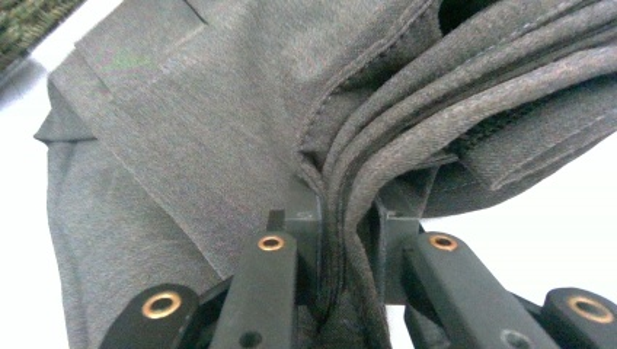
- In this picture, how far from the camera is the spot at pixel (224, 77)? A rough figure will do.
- 109 millimeters.
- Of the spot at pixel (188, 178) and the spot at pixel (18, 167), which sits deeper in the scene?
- The spot at pixel (18, 167).
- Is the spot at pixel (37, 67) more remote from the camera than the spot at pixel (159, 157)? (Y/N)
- Y.
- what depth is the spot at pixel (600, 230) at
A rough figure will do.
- 107 millimeters.
